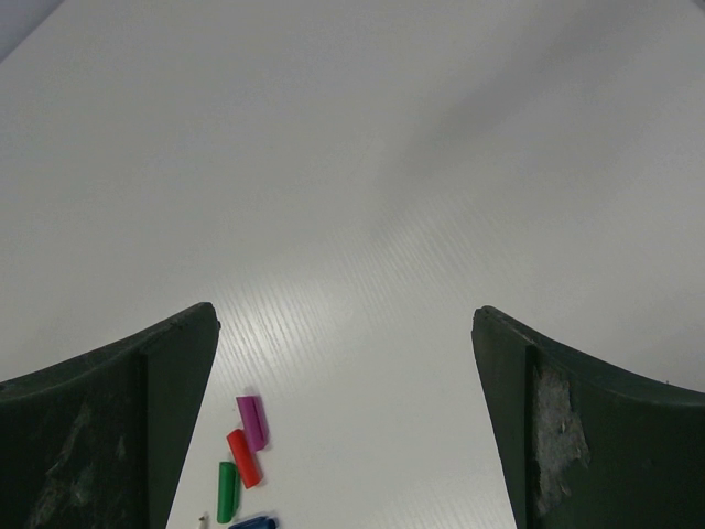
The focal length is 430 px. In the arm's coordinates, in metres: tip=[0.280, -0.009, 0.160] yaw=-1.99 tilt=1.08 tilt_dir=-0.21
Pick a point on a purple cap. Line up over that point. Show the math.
Purple cap: pixel (250, 402)
Where the gripper would land: (439, 319)
Error right in the image ≈ -0.142 m
Error up in the image ≈ -0.061 m
Image right, in the arm's axes = (cos(yaw), sin(yaw)) = (cos(-1.99), sin(-1.99)) = (-0.407, -0.913)
Image up, in the arm's axes = (-sin(yaw), cos(yaw)) = (0.913, -0.407)
Move = error right × image right + error up × image up = -0.142 × (-0.407, -0.913) + (-0.061) × (0.913, -0.407) = (0.002, 0.154) m
New position = tip + move = (0.280, -0.009) + (0.002, 0.154) = (0.282, 0.145) m
Distance to move = √(0.002² + 0.154²) = 0.154 m
Lined up before the move (within 0.02 m)? 0.154 ≥ 0.02, so no
